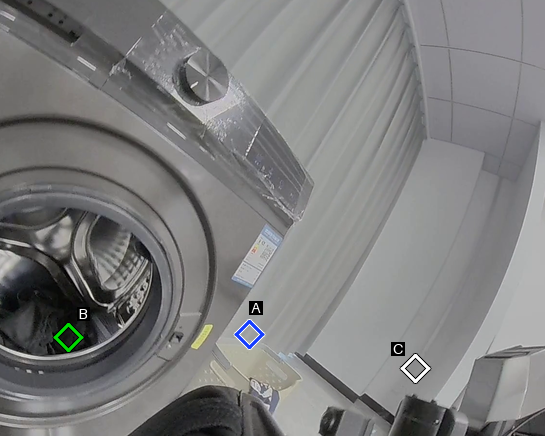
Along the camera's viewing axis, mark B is 35.0 cm out.
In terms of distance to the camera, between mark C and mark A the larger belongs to mark C.
